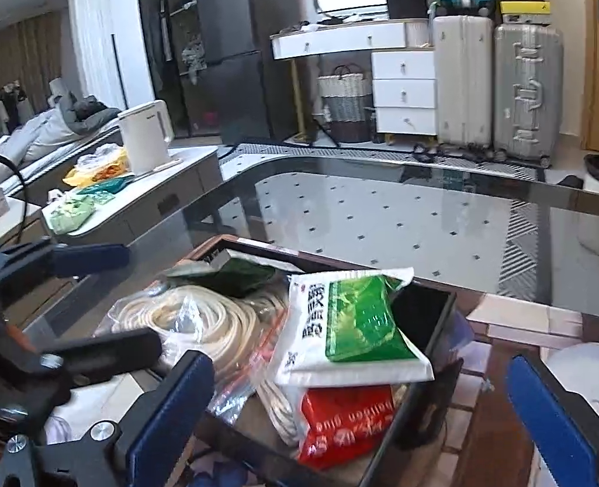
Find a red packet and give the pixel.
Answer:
(345, 421)

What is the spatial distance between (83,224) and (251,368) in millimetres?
902

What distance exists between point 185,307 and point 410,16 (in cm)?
192.7

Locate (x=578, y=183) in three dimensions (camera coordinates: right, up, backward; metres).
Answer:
(1.223, 0.287, -1.226)

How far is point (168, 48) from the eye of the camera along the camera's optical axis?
2.496 m

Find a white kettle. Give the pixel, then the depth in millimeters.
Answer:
[144, 138], 1069 millimeters

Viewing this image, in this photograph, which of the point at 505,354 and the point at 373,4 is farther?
the point at 373,4

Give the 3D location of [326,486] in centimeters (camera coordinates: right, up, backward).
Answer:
(0.7, -9.3, -11.6)

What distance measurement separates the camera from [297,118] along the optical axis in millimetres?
2417

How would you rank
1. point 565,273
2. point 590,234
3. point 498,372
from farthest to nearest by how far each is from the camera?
point 590,234 > point 565,273 > point 498,372

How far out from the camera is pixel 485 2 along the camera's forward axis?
1.283 m

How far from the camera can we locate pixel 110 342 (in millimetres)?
119

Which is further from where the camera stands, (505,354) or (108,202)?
(108,202)

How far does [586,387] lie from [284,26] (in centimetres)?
252.1

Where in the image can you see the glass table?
(403,214)

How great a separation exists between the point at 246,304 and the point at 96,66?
373.9cm

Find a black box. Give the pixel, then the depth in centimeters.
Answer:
(406,436), 13.2 centimeters

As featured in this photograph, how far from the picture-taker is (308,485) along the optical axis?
13.0cm

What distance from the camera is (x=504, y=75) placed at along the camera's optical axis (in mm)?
1386

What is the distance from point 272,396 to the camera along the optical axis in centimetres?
15.9

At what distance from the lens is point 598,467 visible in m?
0.042
